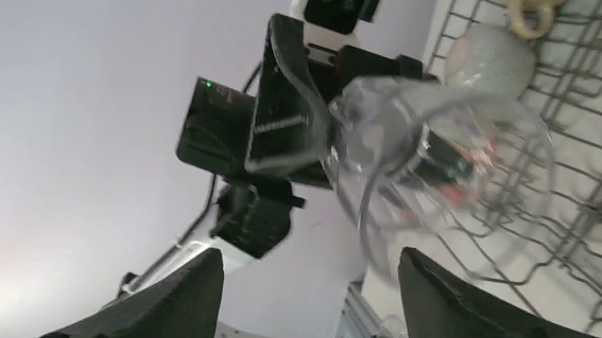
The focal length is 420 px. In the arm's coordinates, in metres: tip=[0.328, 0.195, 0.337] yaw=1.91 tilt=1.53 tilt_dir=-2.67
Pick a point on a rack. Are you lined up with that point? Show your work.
Rack: pixel (584, 273)
Spot straight below the gripper: right of the picture
Offset right in the picture ≈ -0.144 m
Offset up in the picture ≈ 0.082 m
Picture right, in the arm's axes = (cos(yaw), sin(yaw)) = (cos(1.91), sin(1.91)) = (-0.333, 0.943)
Picture up, in the arm's axes = (-sin(yaw), cos(yaw)) = (-0.943, -0.333)
Move = offset right × picture right + offset up × picture up = -0.144 × (-0.333, 0.943) + 0.082 × (-0.943, -0.333) = (-0.029, -0.163) m
Goal = tip + move = (0.328, 0.195) + (-0.029, -0.163) = (0.299, 0.032) m
Distance to move = √((-0.029)² + (-0.163)²) = 0.166 m
Lined up (within 0.02 m)? 0.166 ≥ 0.02, so no
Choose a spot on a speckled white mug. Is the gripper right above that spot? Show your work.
Speckled white mug: pixel (489, 59)
Spot straight below the gripper: right of the picture
Offset right in the picture ≈ -0.114 m
Offset up in the picture ≈ 0.326 m
Picture right, in the arm's axes = (cos(yaw), sin(yaw)) = (cos(1.91), sin(1.91)) = (-0.333, 0.943)
Picture up, in the arm's axes = (-sin(yaw), cos(yaw)) = (-0.943, -0.333)
Move = offset right × picture right + offset up × picture up = -0.114 × (-0.333, 0.943) + 0.326 × (-0.943, -0.333) = (-0.269, -0.216) m
Goal = tip + move = (0.328, 0.195) + (-0.269, -0.216) = (0.059, -0.021) m
Distance to move = √((-0.269)² + (-0.216)²) = 0.345 m
Lined up (within 0.02 m)? 0.345 ≥ 0.02, so no
